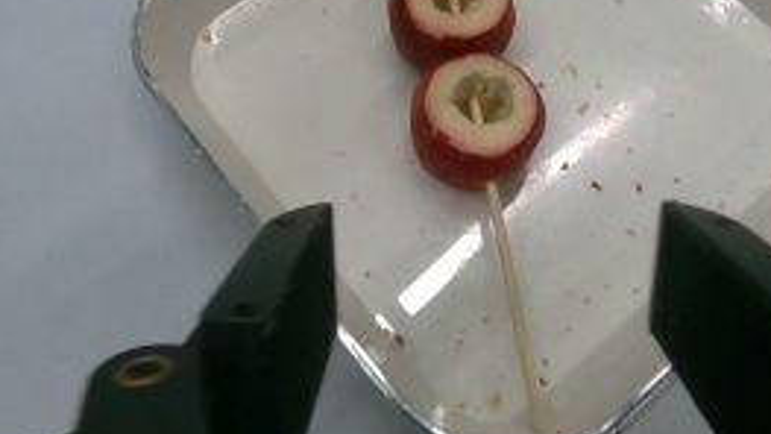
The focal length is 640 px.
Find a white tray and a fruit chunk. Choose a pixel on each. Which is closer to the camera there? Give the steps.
White tray: at (719, 68), depth ≈ 16.9 cm
Fruit chunk: at (473, 148), depth ≈ 14.1 cm
Depths: 14.1 < 16.9
Closer: fruit chunk
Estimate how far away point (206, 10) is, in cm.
17.0
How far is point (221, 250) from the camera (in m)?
0.151
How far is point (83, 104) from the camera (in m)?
0.165
